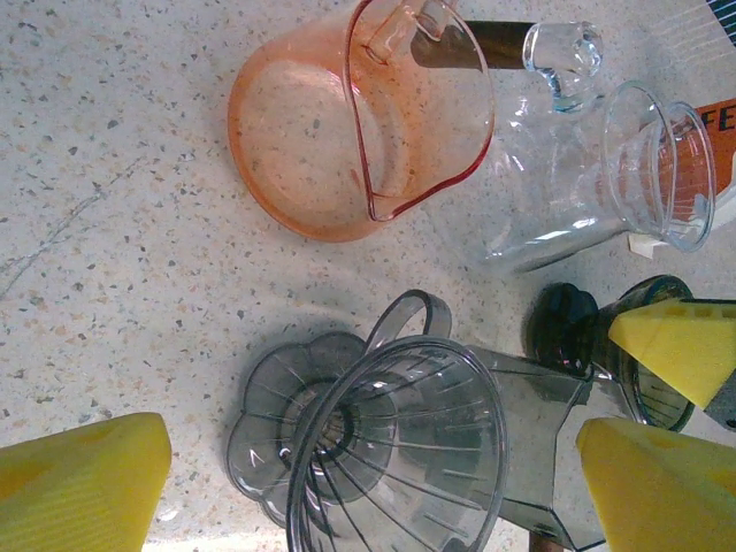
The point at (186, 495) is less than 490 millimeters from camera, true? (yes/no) yes
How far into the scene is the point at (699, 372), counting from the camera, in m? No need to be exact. Looks like 0.23 meters.
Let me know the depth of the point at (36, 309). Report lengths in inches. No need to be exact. About 7 inches.
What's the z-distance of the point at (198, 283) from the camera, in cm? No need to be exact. 20 centimeters, roughly.
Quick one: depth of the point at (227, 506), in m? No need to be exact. Somewhere near 0.21 meters.
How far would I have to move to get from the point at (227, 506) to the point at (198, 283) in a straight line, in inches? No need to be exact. Roughly 4 inches in a straight line.
